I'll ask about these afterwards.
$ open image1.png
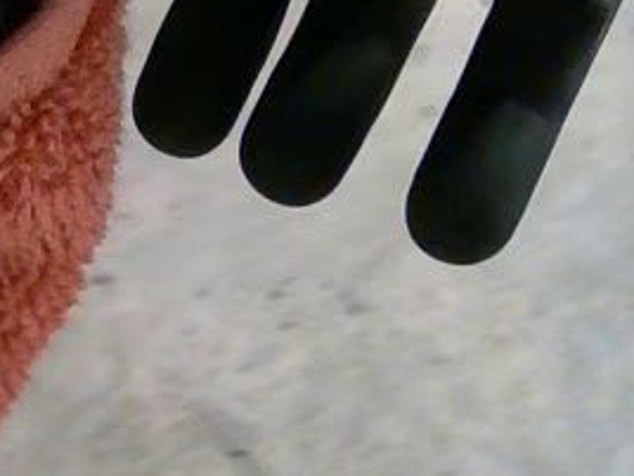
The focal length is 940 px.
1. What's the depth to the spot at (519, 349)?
56.0 centimetres
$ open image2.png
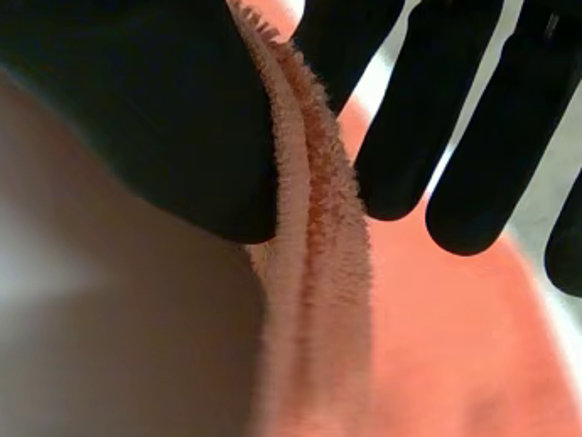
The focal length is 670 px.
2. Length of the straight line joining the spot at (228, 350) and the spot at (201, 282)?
2.9 centimetres
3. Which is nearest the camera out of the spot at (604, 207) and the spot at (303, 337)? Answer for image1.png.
the spot at (303, 337)
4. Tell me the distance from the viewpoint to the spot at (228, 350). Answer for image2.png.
24.2 centimetres
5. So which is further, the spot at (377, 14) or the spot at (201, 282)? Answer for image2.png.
the spot at (201, 282)
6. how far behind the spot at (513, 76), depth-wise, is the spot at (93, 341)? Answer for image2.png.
8.0 centimetres
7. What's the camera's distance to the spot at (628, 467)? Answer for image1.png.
56.3 centimetres
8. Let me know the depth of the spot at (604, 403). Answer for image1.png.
57.1 centimetres
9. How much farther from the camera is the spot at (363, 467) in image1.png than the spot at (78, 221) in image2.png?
26.7 centimetres
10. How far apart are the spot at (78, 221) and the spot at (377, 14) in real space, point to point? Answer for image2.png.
14.2 centimetres
